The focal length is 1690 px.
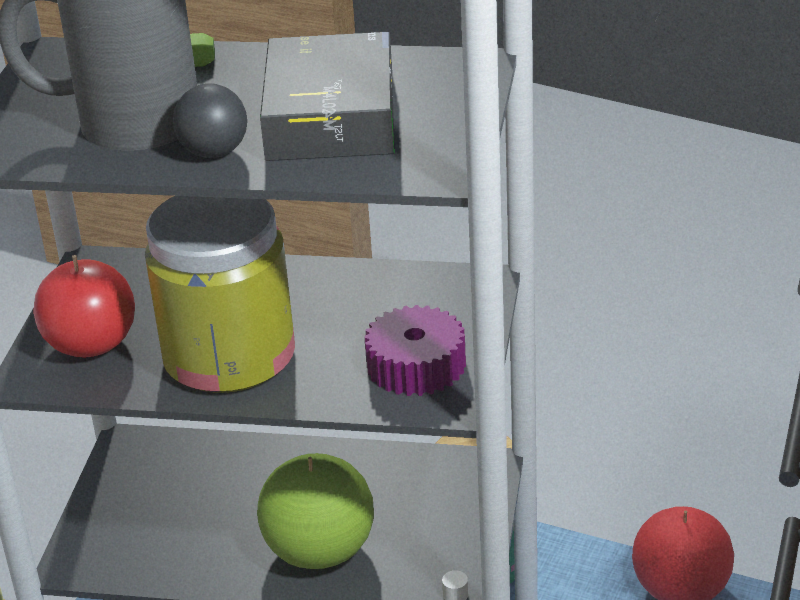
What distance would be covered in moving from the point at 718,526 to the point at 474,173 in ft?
1.65

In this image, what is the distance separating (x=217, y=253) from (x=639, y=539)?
1.536 feet

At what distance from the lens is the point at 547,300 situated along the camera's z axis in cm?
312.0

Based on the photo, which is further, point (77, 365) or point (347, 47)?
point (77, 365)

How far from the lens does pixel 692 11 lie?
3.50 m

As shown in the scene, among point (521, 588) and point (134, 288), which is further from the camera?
point (521, 588)

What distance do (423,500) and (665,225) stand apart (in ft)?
7.33

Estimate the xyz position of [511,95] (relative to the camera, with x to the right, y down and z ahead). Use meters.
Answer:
(0.067, -0.122, 1.014)

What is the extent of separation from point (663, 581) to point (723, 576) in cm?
4.5

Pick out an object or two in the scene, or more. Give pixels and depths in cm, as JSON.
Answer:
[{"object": "ball", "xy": [210, 120], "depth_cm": 89.1}, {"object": "box", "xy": [328, 97], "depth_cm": 90.9}]

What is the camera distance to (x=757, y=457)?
273.4 centimetres

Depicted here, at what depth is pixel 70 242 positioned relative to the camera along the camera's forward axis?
1132mm

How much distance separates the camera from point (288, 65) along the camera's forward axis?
3.090 ft

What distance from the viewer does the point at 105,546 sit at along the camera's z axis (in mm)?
1125

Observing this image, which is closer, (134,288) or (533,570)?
(134,288)

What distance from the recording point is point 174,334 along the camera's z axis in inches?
38.59

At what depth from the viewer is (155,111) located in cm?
92.0

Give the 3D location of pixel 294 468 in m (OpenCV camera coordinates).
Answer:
(-0.067, 0.107, 1.076)
